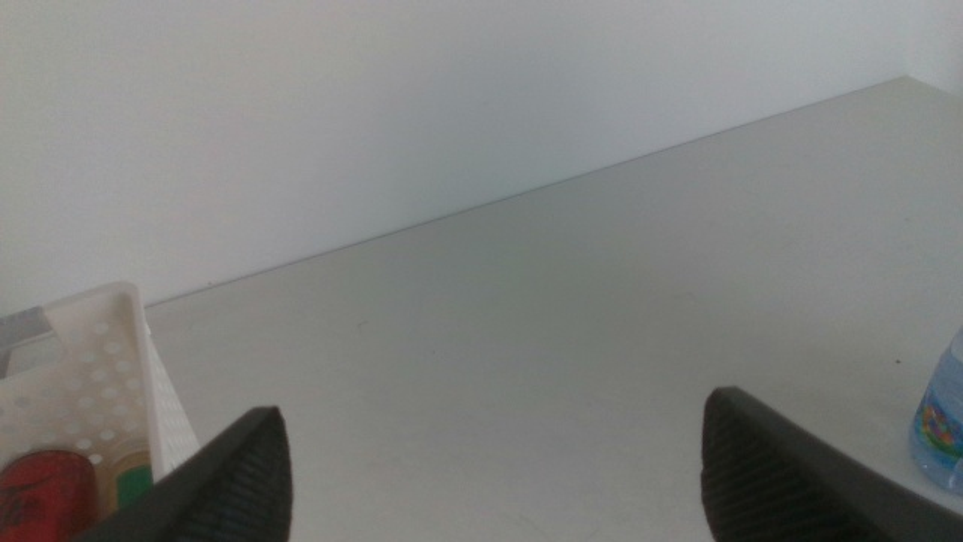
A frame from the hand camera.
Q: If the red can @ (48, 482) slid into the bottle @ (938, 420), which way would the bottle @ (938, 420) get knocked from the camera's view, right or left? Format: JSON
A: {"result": "right"}
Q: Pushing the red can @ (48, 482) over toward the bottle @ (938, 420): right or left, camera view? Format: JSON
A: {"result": "right"}
